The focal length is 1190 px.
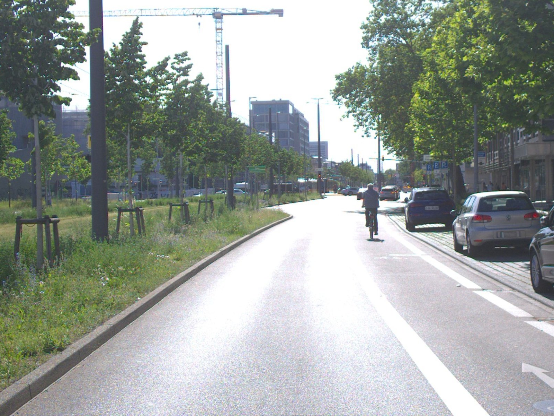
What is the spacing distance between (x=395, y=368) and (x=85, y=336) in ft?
10.1

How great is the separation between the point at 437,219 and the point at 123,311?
3215 centimetres

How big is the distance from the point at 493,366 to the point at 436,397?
1.93m

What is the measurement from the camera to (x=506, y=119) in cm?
4077

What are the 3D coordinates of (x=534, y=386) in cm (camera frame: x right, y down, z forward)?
(211, 145, 973)

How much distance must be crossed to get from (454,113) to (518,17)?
2265 centimetres

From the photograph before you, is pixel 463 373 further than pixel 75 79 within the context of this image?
No

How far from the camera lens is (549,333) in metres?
13.4

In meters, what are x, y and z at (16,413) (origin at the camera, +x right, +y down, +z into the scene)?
(-1.75, 1.37, 8.00)

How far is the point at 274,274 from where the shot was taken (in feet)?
71.7

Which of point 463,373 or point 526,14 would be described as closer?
point 463,373

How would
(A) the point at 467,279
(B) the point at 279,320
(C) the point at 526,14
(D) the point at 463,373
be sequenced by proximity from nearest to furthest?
(D) the point at 463,373 → (B) the point at 279,320 → (A) the point at 467,279 → (C) the point at 526,14

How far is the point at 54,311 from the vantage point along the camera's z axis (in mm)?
13726

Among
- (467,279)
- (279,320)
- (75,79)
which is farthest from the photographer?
(467,279)

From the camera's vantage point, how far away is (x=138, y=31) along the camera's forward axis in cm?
3049

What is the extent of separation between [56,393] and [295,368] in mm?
2354

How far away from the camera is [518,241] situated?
89.0ft

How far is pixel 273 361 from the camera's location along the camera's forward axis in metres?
10.9

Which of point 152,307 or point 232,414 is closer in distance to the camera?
point 232,414

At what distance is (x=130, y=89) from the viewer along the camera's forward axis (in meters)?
30.1

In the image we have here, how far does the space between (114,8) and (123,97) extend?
5208 millimetres

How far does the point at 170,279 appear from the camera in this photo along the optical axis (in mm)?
19158

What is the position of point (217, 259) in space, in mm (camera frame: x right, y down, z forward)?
(-1215, 1056, 24447)
